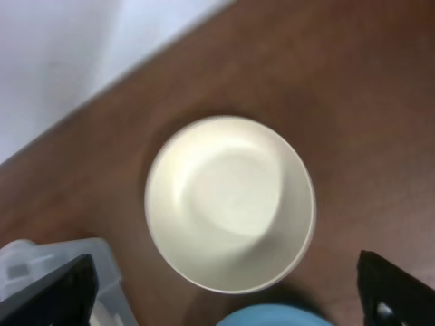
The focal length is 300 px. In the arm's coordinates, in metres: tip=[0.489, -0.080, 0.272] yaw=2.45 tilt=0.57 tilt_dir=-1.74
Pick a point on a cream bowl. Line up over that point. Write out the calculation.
Cream bowl: pixel (229, 203)
Spot straight below the gripper: (290, 203)
Offset right in the image ~ -0.078 m
Offset up in the image ~ -0.003 m
Image right, in the arm's axes = (cos(yaw), sin(yaw)) = (cos(2.45), sin(2.45)) = (-0.770, 0.638)
Image up, in the arm's axes = (-sin(yaw), cos(yaw)) = (-0.638, -0.770)
Move = offset right * image right + offset up * image up = -0.078 * (-0.770, 0.638) + (-0.003) * (-0.638, -0.770) = (0.062, -0.047) m
Goal = tip + move = (0.489, -0.080) + (0.062, -0.047) = (0.551, -0.127) m
Length of the move = sqrt(0.062**2 + (-0.047)**2) = 0.078 m
Already lined up (within 0.02 m)? 0.078 >= 0.02, so no
